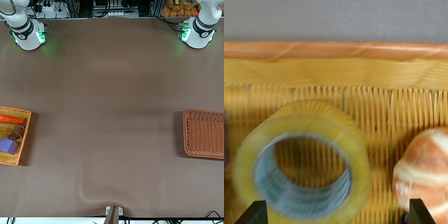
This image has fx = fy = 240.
Distance from the jaw tips to the tape at column 302, row 166 along the approach axis? [centimeters] Return JSON.

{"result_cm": 8.5}

Which side would I find the tape at column 302, row 166 on relative to my fingers, left or right? Return JSON.

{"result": "left"}

